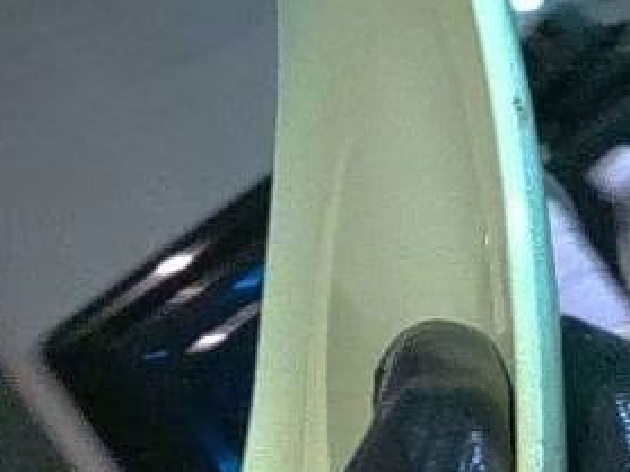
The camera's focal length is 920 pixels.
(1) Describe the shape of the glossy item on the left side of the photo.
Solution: It has straight edges that meet at a corner, with part of it hidden from view.
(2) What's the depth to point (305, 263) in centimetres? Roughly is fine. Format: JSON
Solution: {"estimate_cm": 22}
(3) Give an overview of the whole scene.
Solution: A pale green, curved dish-like object fills the middle of this close-up, with dark gripper fingers around its edge. Behind it are a plain grey surface, a shiny black item with bright reflections, and some blurry dark and whitish shapes on the right.
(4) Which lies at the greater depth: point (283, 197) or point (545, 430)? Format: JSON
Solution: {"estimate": "point (283, 197)"}
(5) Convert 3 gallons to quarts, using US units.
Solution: 12 quarts
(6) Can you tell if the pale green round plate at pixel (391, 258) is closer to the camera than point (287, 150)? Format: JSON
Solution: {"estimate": true}
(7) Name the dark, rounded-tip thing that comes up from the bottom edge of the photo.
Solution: A gripper finger
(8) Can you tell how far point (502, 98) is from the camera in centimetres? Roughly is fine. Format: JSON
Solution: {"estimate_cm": 8}
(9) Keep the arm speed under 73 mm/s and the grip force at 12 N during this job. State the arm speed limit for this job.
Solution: 73 mm/s
